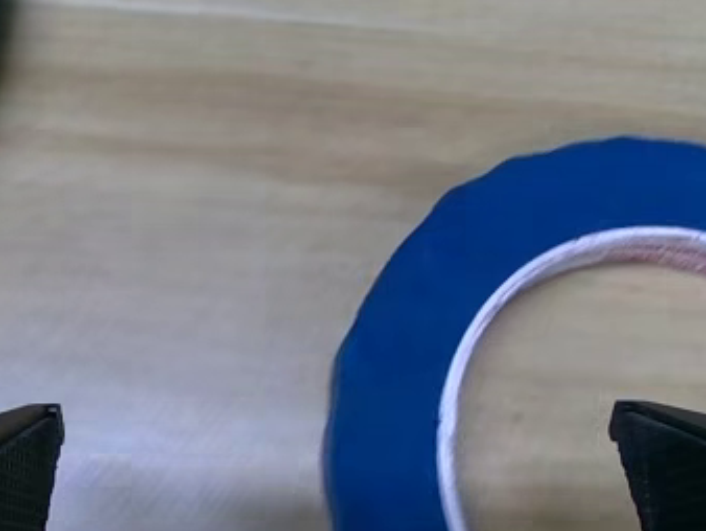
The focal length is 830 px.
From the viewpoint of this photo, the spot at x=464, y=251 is 15.1 centimeters away.
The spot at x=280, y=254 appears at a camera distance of 15.4 centimeters.
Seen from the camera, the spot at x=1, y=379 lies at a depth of 13.7 centimeters.
